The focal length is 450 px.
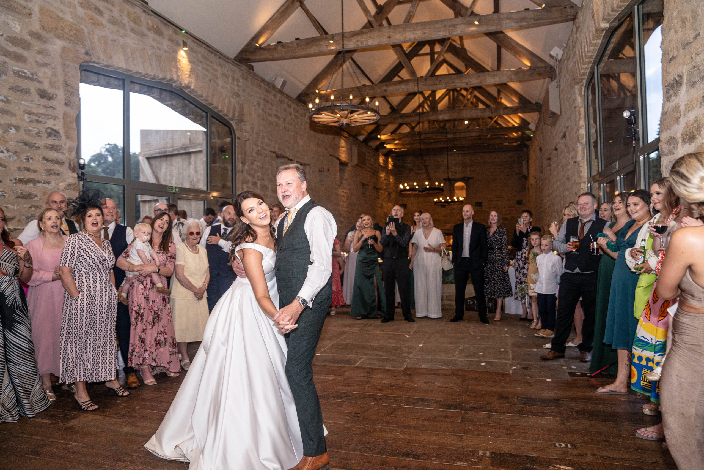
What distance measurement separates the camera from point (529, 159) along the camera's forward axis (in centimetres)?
1505

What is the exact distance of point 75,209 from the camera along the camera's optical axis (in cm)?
343

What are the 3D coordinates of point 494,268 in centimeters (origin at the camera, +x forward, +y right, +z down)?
(636, 200, 48)

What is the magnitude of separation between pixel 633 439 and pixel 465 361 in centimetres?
177

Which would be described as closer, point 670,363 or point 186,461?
point 670,363

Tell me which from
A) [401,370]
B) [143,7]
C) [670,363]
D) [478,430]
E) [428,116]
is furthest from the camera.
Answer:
[428,116]

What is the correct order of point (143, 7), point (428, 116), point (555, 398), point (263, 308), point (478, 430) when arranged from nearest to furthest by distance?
1. point (263, 308)
2. point (478, 430)
3. point (555, 398)
4. point (143, 7)
5. point (428, 116)

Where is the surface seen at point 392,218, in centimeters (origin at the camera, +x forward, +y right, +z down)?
(632, 56, -23)

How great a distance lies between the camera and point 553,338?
4133 millimetres

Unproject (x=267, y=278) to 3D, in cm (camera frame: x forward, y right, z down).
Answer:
(238, -44, 23)

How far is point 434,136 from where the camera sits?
50.8ft

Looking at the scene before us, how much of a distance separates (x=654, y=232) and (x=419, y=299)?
4266 millimetres

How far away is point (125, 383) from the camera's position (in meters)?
3.73

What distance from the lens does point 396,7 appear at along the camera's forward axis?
10039 mm

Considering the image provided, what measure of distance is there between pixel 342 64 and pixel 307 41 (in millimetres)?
845

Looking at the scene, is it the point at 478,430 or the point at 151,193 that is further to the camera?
the point at 151,193

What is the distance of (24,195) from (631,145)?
6098 millimetres

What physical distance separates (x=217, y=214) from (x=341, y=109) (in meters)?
2.62

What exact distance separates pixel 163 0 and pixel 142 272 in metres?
4.36

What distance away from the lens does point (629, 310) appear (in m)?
3.12

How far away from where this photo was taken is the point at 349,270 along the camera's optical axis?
772 centimetres

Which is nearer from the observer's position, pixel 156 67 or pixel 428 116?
pixel 156 67

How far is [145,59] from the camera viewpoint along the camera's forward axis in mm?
6059
